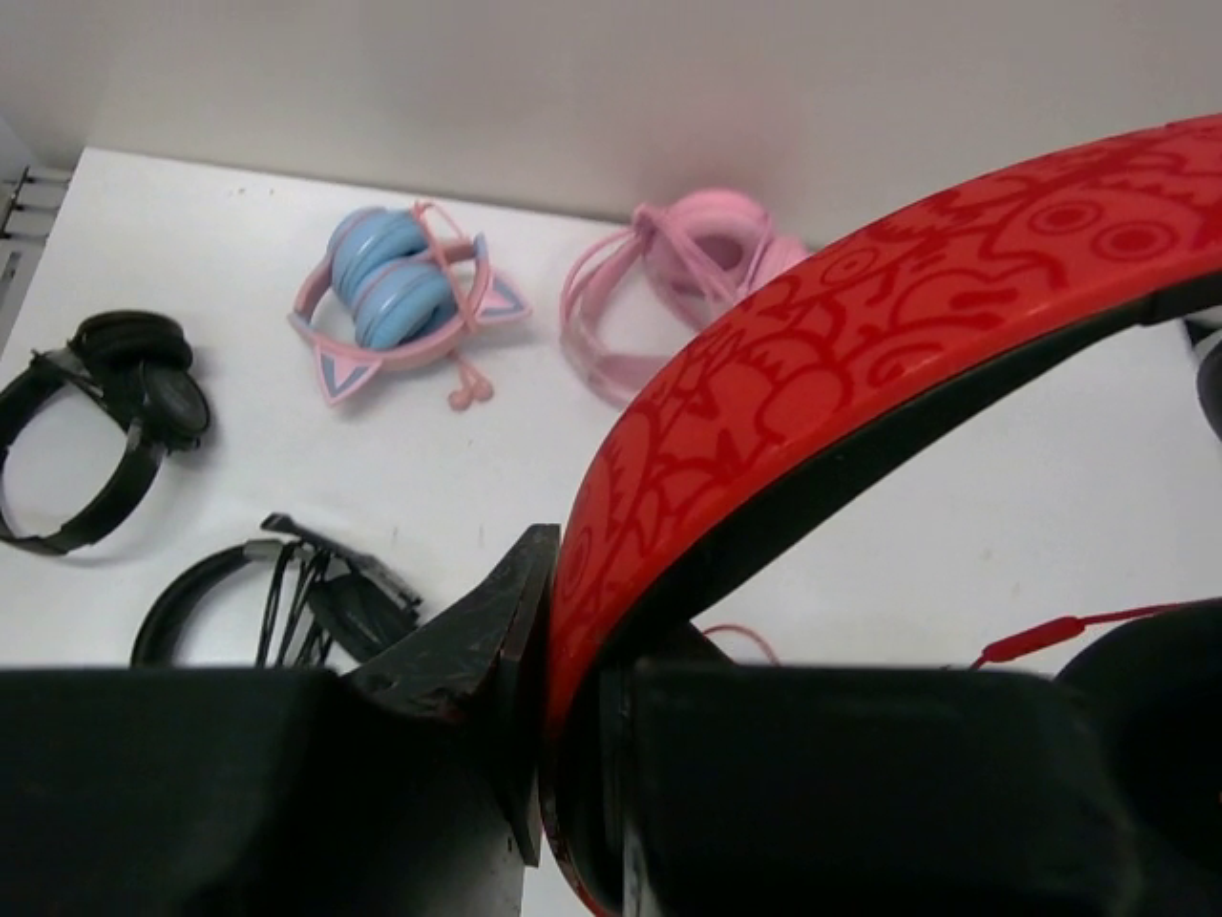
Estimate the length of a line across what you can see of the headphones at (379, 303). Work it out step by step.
Real size ≈ 17.8 cm
Edges: (297, 300), (530, 310)
Size in the image = √((530 − 297)² + (310 − 300)²) = 233 px
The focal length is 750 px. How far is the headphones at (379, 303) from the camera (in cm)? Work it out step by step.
Depth = focal length × real size / size in the image = 750 × 17.8 / 233 = 57.3 cm
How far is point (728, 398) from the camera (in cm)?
8.0
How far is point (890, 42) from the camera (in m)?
0.520
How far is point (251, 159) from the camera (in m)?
0.646
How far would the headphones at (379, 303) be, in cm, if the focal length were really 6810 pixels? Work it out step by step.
Depth = focal length × real size / size in the image = 6810 × 17.8 / 233 = 520.2 cm
